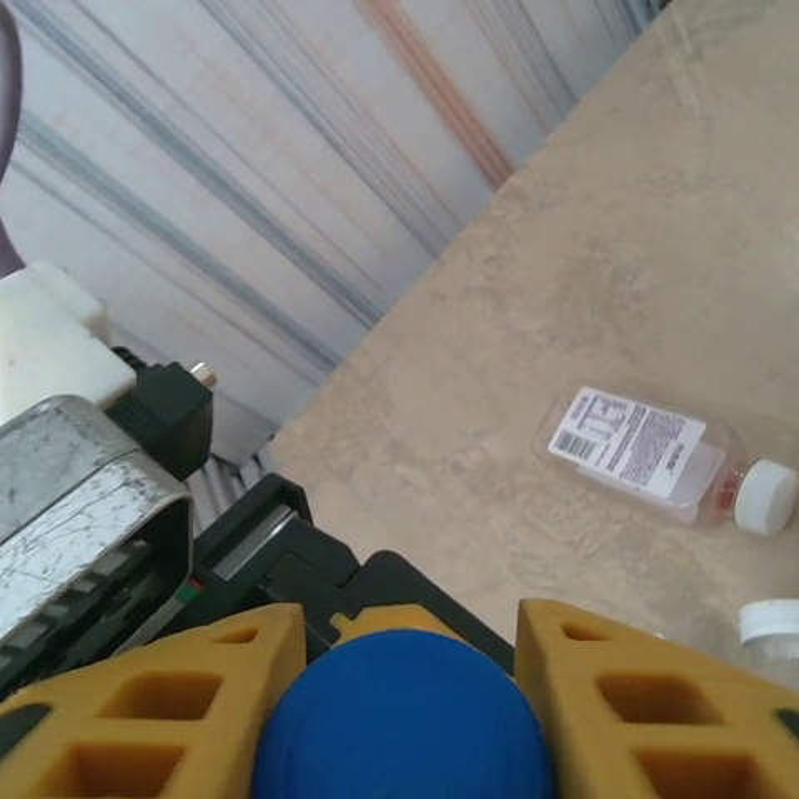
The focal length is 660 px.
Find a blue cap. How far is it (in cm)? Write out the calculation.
Location: (403, 714)
Edge pixels: (273, 714), (531, 714)
Size in the image = 531 - 273 = 258 px
Physical size: about 2.7 cm
Depth = focal length * physical size / size in the image = 660 * 2.7 / 258 = 6.9 cm
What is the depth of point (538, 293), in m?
0.583
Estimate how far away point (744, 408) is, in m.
0.421
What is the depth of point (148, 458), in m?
0.090
